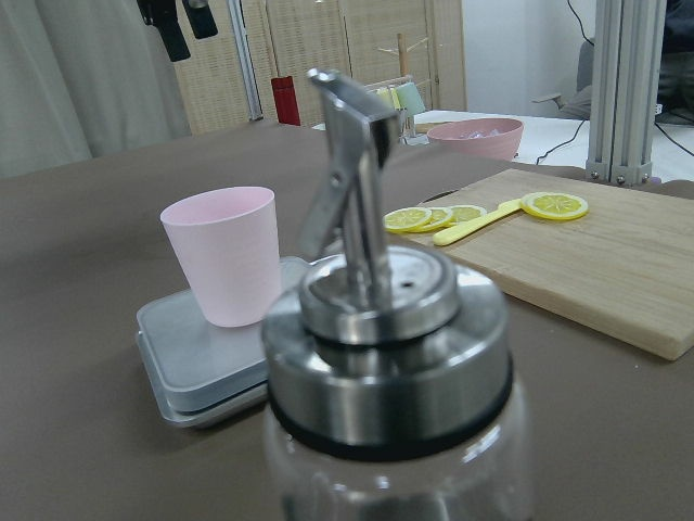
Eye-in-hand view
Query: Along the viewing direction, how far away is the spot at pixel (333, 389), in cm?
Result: 16 cm
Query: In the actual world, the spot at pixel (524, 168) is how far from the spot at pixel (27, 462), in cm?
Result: 65 cm
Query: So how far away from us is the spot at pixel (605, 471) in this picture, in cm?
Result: 25 cm
